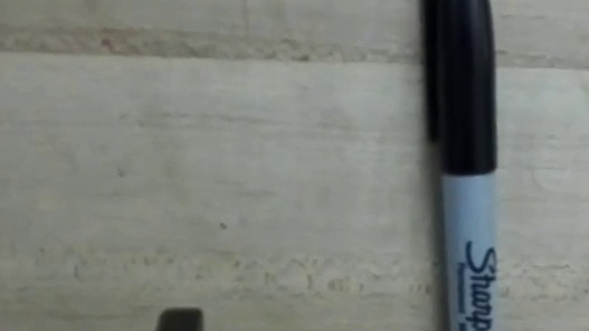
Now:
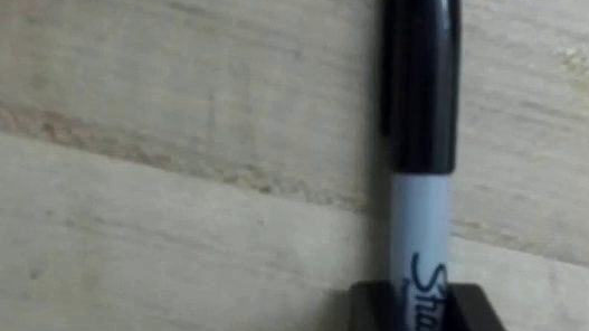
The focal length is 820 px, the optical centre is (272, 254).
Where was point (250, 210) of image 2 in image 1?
[294, 80]
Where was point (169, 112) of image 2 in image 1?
[205, 6]
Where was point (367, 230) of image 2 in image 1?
[403, 76]
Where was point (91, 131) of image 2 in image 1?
[142, 37]
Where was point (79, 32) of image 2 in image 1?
out of view
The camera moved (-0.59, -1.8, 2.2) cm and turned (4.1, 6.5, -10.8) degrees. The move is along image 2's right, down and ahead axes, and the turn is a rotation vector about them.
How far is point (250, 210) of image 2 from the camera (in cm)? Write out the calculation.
Same point in image 1: (294, 80)
Lens distortion: small
Corrected for the turn = (294, 80) rotated by (-4.1, -6.5, 10.8) degrees = (228, 138)
Parallax in y = 138 - 210 = -72 px
Pixels from centre = 138 - 254 = -116 px
Depth = (focal length * move down - pixels from centre * move ahead) / parallax = (820 * (-1.8) - (-116) * 2.2) / (-72) = (-1476 - (-255.2)) / (-72) = -1220.8 / (-72) = 17.0 cm
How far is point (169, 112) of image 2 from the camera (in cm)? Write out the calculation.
Same point in image 1: (205, 6)
Lens distortion: small
Corrected for the turn = (205, 6) rotated by (-4.1, -6.5, 10.8) degrees = (155, 49)
Parallax in y = 49 - 112 = -63 px
Pixels from centre = 49 - 254 = -205 px
Depth = (focal length * move down - pixels from centre * move ahead) / parallax = (820 * (-1.8) - (-205) * 2.2) / (-63) = (-1476 - (-451)) / (-63) = -1025 / (-63) = 16.3 cm
